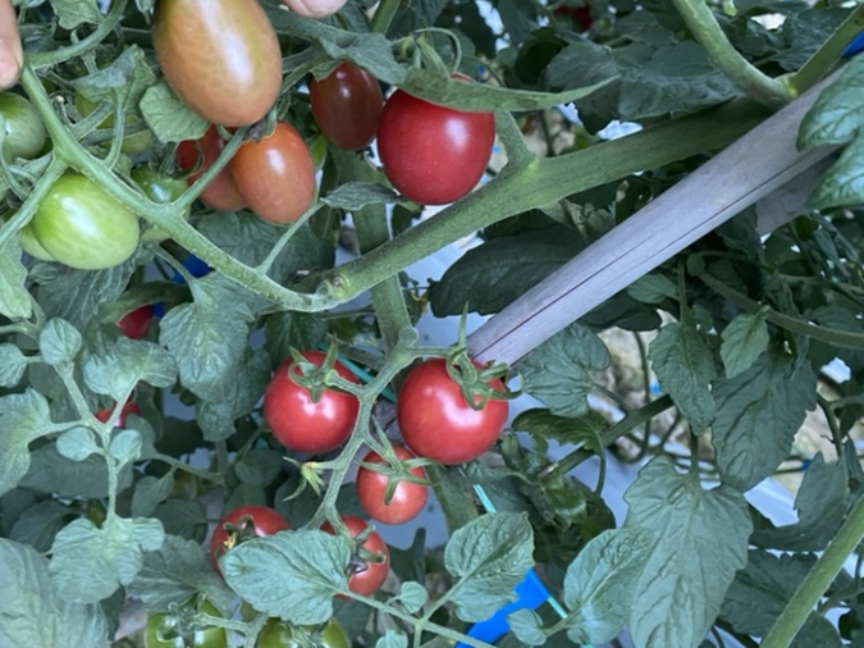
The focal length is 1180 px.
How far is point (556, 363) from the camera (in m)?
0.348
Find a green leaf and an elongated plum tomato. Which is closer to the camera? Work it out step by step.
Green leaf: at (502, 270), depth ≈ 37.7 cm
Elongated plum tomato: at (216, 46), depth ≈ 24.7 cm
Compare the depths: 24.7 < 37.7
Closer to the camera: elongated plum tomato
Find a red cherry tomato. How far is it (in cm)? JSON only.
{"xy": [433, 149], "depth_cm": 29.6}
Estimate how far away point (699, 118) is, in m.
0.308
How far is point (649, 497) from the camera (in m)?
0.336
